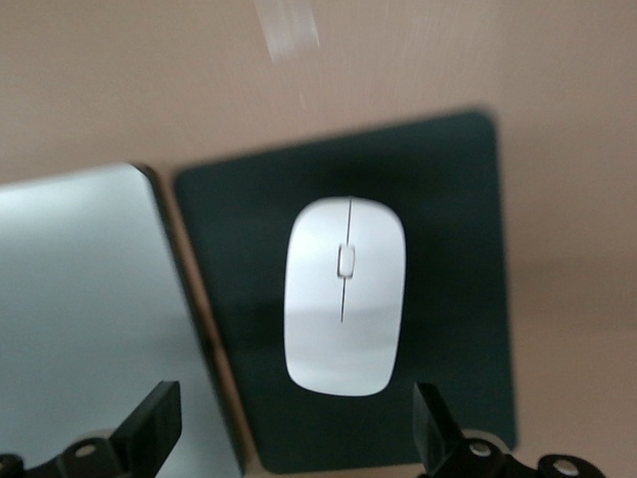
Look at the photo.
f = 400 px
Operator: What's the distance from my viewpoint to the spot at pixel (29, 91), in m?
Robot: 0.194 meters
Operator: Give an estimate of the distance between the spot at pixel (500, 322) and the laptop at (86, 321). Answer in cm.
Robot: 23.0 centimeters
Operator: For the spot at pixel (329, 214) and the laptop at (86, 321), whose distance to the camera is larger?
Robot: the laptop at (86, 321)
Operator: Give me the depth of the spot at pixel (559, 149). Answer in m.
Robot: 0.180 meters
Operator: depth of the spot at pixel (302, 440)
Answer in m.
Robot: 0.248 meters
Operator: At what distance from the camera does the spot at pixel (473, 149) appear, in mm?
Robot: 183 millimeters
